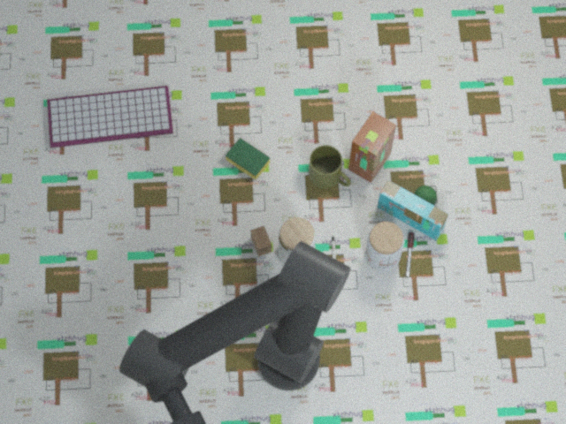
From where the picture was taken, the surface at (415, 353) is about 9.4ft away.
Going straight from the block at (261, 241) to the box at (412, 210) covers 1.2ft.
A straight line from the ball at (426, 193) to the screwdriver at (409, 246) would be 0.4ft long.
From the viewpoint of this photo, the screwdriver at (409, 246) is 9.6ft away.
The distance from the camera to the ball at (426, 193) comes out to 9.7ft.
